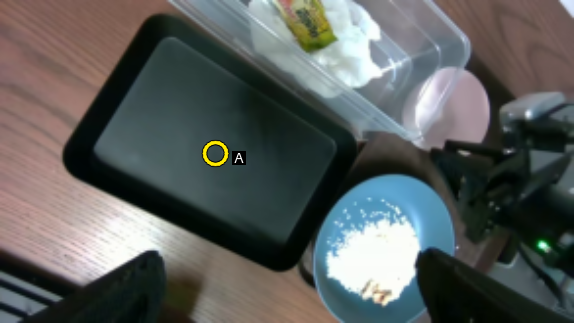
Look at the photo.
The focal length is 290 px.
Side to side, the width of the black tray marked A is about 18.5 centimeters.
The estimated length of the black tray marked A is 27.6 centimeters.
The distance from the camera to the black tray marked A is 35.0 centimeters.
